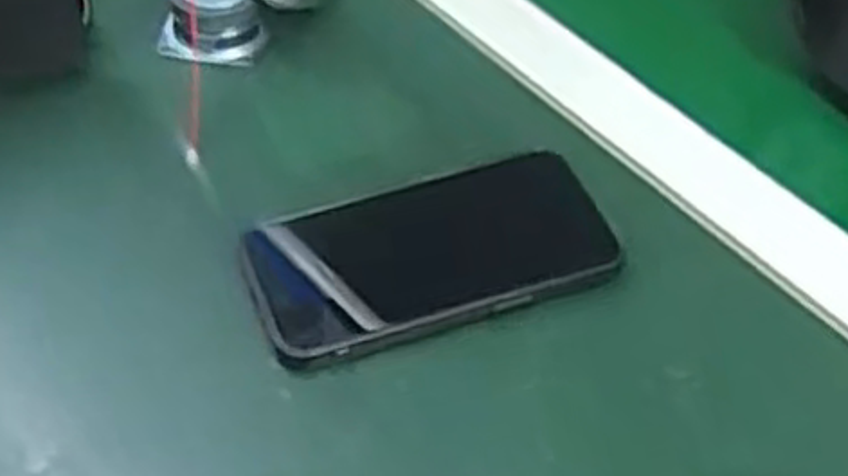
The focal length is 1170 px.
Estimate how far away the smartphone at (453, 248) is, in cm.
47.6
